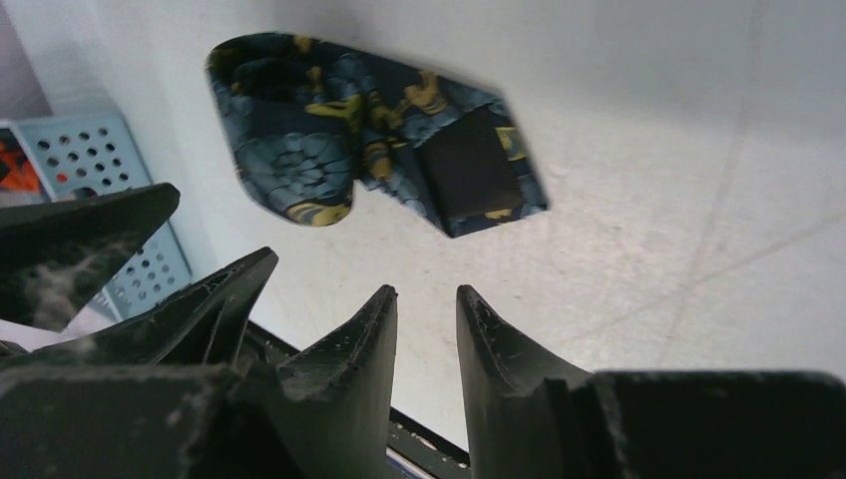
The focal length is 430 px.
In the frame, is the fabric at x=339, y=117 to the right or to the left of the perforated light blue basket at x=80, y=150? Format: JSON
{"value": "right"}
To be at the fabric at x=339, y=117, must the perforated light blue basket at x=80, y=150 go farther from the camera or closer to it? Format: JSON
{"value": "closer"}
